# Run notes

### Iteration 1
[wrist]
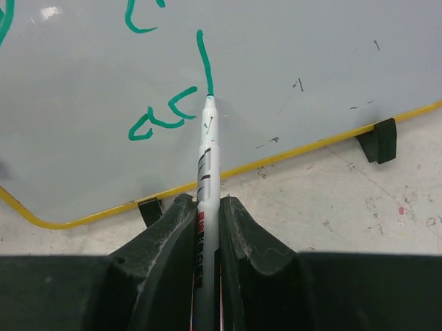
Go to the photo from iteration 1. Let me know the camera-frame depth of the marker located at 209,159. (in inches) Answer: 5.6 inches.
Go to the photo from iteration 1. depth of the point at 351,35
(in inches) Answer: 6.1 inches.

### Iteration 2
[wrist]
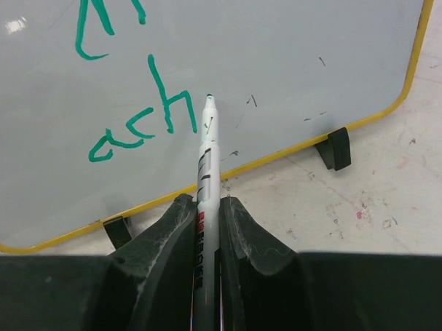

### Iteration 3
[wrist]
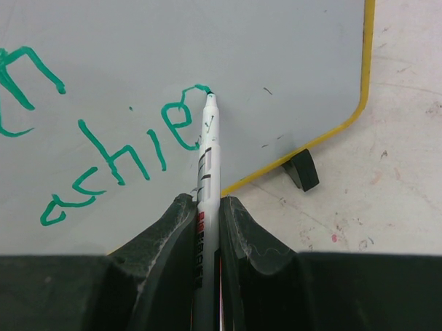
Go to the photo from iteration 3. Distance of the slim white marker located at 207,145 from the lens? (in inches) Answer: 5.3 inches.
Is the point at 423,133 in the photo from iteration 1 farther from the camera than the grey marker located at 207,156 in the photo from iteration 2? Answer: Yep.
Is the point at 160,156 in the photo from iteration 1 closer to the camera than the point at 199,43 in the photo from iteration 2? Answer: Nope.
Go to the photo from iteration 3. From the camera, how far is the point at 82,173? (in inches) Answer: 6.3 inches.
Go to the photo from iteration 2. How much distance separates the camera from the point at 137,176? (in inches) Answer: 7.9 inches.
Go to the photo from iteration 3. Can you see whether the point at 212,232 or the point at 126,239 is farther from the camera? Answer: The point at 126,239.
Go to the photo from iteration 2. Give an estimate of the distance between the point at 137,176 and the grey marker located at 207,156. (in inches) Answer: 3.0 inches.
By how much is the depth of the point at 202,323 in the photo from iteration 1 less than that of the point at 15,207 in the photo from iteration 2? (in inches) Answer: 3.5 inches.
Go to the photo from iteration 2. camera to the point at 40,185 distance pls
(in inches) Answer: 7.1 inches.
